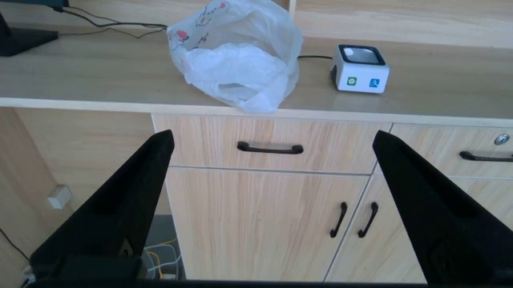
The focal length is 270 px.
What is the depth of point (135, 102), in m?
0.47
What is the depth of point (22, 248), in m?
1.14
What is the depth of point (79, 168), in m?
1.23
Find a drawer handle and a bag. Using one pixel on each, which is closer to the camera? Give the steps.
Drawer handle: pixel (362, 232), depth ~ 68.9 cm
Bag: pixel (244, 52), depth ~ 42.1 cm
Compare the depths: 42.1 < 68.9
Closer to the camera: bag
